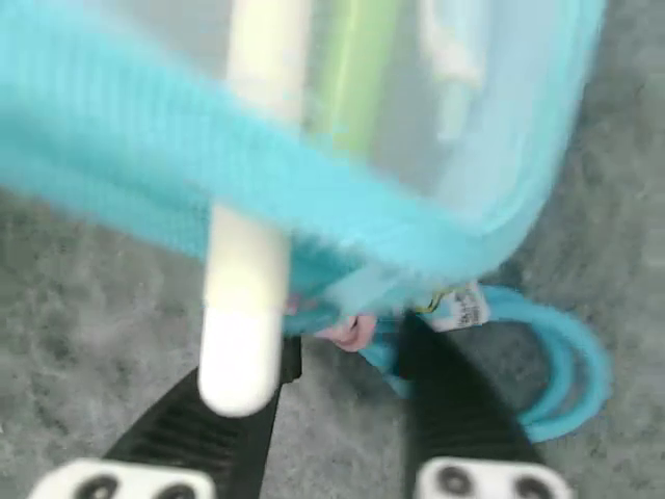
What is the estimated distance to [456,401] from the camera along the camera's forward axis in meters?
0.10

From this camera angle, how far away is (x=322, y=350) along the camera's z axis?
0.14 meters

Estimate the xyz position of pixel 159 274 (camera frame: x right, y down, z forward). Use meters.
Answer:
(-0.052, 0.007, 0.133)

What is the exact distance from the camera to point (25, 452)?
0.454ft

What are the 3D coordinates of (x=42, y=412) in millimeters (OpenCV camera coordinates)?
(-88, 47, 137)

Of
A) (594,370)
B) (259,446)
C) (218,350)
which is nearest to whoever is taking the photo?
(218,350)

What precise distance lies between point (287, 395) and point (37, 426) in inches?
2.88

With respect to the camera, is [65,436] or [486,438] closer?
[486,438]

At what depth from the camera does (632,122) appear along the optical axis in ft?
0.46

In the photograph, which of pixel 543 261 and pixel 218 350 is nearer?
pixel 218 350

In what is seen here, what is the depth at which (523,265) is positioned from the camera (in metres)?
0.14

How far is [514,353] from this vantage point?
14.9cm

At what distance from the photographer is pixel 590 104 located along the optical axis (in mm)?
138

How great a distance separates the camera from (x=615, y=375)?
15.4 centimetres

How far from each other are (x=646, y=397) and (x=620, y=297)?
3.7 centimetres

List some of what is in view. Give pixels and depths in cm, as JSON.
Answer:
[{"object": "white pen", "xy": [250, 301], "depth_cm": 7.0}]
